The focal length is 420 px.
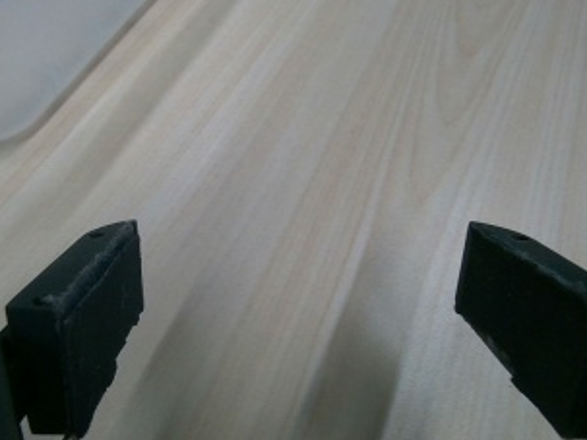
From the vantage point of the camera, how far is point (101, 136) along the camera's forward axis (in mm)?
143

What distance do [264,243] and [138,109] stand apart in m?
0.07

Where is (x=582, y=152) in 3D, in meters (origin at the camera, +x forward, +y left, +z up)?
(0.172, -0.112, 0.027)

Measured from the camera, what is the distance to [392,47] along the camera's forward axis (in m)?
0.18

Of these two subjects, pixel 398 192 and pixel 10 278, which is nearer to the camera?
pixel 10 278

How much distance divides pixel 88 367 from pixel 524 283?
78 mm

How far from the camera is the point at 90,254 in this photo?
7.4cm

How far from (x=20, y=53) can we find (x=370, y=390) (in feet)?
0.45

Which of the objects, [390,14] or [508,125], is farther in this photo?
[390,14]

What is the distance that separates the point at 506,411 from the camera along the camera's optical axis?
0.12 meters

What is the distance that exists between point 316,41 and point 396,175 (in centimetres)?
7.0

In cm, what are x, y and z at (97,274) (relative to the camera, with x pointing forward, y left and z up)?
(7.1, 3.4, -1.0)

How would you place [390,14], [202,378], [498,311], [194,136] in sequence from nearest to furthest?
[498,311] < [202,378] < [194,136] < [390,14]

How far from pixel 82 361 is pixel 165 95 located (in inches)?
4.48

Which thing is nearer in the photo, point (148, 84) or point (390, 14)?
point (148, 84)

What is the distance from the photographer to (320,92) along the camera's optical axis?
6.55 inches

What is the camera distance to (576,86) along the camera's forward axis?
189mm

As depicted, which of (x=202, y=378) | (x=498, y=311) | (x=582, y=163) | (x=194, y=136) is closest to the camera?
(x=498, y=311)

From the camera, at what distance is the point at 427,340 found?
127mm

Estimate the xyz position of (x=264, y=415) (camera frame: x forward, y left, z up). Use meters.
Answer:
(0.111, 0.008, -0.052)

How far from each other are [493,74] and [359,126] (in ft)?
0.23

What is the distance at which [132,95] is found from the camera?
15.2cm

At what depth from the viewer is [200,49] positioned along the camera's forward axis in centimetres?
16.8
